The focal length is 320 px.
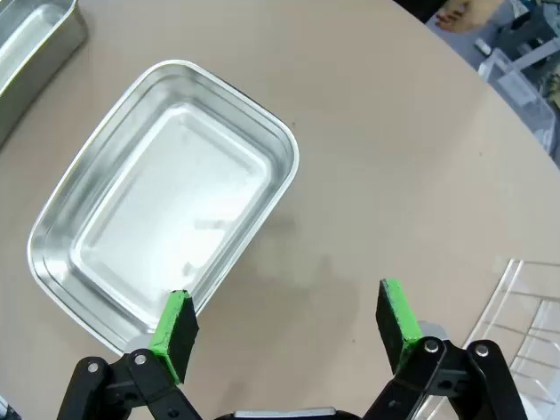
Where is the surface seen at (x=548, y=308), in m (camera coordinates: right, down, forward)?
(0.331, 0.119, 0.285)

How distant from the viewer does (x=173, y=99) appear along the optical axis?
25.1 centimetres

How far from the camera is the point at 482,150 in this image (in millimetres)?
290

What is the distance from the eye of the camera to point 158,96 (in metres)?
0.238

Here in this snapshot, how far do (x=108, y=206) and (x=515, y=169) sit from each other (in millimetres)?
410

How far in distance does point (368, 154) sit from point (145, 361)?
0.237 metres

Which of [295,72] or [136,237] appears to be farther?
[295,72]

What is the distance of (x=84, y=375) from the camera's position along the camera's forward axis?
76 millimetres

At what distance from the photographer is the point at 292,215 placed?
0.255m

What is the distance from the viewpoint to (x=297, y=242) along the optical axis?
0.829 feet

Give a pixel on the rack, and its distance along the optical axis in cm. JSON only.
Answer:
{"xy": [529, 318], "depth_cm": 28.0}

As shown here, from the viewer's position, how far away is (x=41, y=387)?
206 mm

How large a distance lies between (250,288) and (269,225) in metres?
0.051

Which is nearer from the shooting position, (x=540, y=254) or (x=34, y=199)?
(x=34, y=199)

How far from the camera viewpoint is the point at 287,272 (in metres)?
0.249

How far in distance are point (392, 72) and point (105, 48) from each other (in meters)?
0.276

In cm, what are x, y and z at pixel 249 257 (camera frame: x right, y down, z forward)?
(-2.4, 3.7, 24.7)

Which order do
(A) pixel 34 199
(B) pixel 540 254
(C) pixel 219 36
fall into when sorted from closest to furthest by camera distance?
(A) pixel 34 199
(C) pixel 219 36
(B) pixel 540 254
